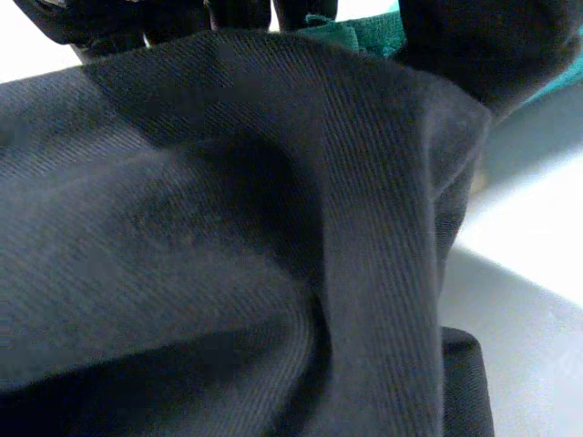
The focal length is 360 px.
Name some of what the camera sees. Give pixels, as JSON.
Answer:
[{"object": "dark garment", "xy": [228, 255]}]

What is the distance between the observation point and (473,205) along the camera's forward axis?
0.179 m
